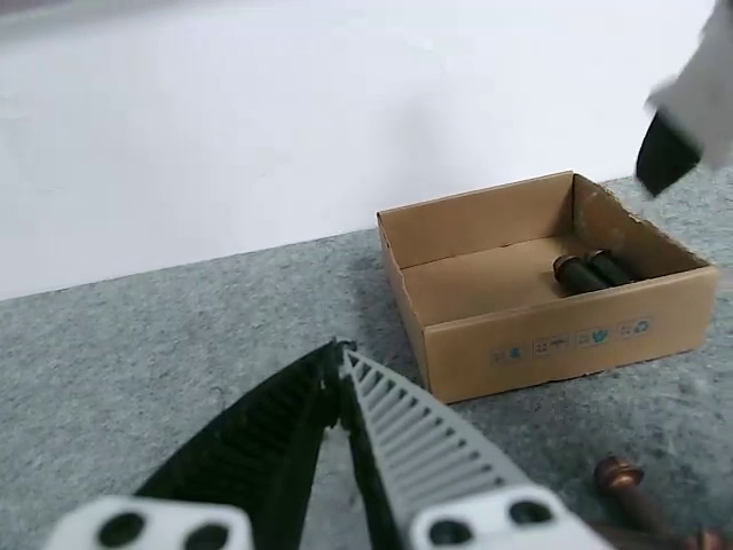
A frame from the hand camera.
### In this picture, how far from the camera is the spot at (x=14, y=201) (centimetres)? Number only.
43.6

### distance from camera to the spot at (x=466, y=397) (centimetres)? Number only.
27.4

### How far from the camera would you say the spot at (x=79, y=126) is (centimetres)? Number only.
41.3

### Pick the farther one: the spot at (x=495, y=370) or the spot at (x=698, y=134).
spot at (x=495, y=370)

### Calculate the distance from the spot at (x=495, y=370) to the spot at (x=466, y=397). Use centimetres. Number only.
2.2

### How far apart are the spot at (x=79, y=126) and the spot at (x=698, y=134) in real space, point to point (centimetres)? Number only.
42.2

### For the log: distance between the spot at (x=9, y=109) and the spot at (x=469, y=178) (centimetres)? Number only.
37.7

